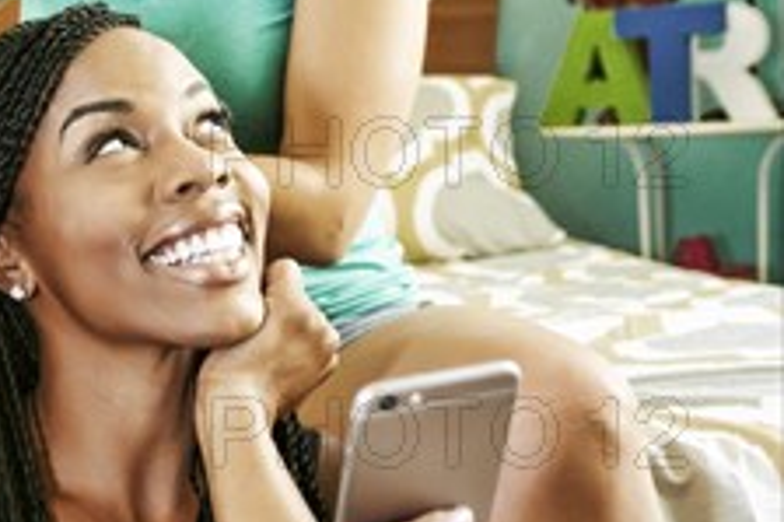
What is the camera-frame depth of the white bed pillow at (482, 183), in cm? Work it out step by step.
Opposite edges: (474, 75), (474, 260)
Physical span across the view ≈ 28.7 cm
Apparent span = 260 − 75 = 185 px
Focal length ≈ 2300 px
Distance from the camera = focal length × physical span ÷ apparent span = 2300 × 28.7 ÷ 185 = 356.8 cm
